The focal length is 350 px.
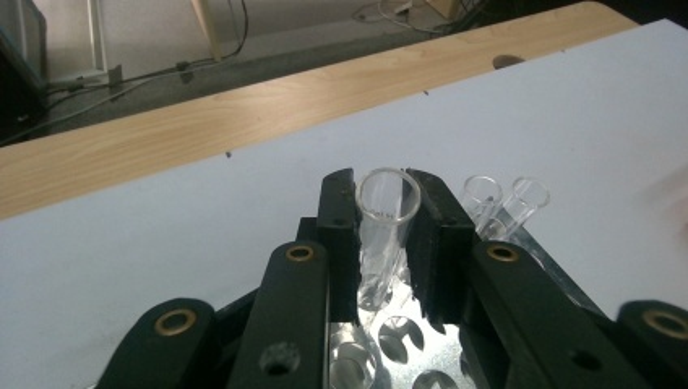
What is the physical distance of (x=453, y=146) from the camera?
12.32 inches

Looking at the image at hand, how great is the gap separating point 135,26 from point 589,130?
1904mm

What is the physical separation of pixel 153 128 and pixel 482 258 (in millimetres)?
341

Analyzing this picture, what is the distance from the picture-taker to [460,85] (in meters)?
0.365

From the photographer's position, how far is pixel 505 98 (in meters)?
0.356

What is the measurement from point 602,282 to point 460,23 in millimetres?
1584

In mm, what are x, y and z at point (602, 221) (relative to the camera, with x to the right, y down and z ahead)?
(204, 21, 275)

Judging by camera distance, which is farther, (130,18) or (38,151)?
(130,18)

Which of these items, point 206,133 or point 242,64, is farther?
point 242,64

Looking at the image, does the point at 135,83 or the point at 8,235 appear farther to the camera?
the point at 135,83

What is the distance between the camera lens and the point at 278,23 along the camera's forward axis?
5.538 feet

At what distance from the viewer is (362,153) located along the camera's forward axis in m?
0.301

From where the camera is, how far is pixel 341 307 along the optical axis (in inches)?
3.41

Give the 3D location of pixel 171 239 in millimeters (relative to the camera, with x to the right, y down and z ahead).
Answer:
(-121, 31, 245)

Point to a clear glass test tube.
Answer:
(385, 222)

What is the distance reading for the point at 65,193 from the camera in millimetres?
285

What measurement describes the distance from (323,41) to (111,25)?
3.246 feet

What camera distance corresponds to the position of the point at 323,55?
154.8 centimetres
